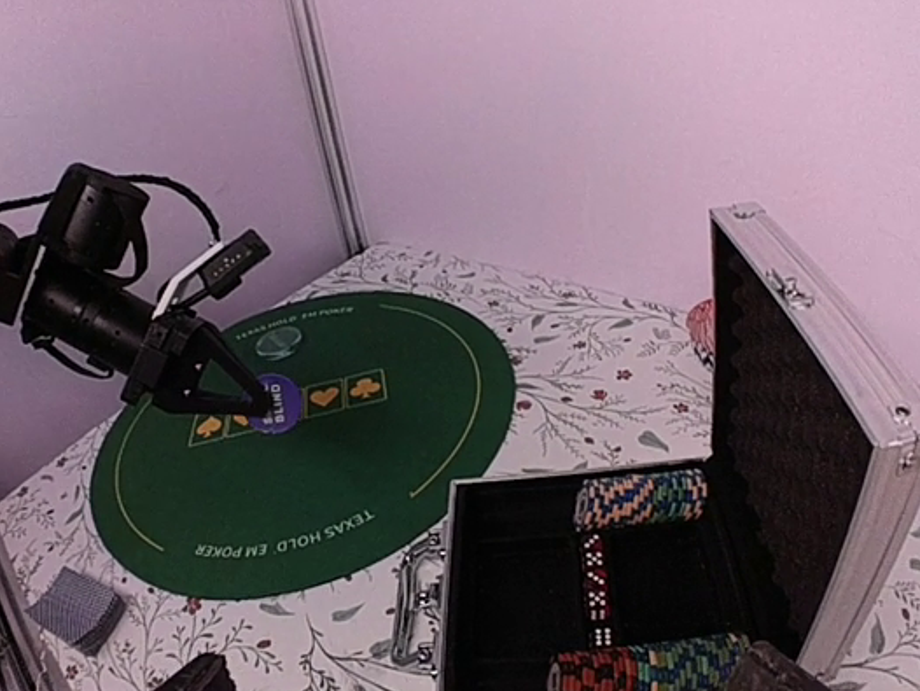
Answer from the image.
- Is 'go left' good advice for getting the gripper to the purple round plastic disc, judging by the camera view?
A: no
B: yes
- B: yes
- Drag the purple round plastic disc horizontally toward the nearest side edge of the frame. Which of its sides is at the back, left or right?
A: right
B: left
- A: right
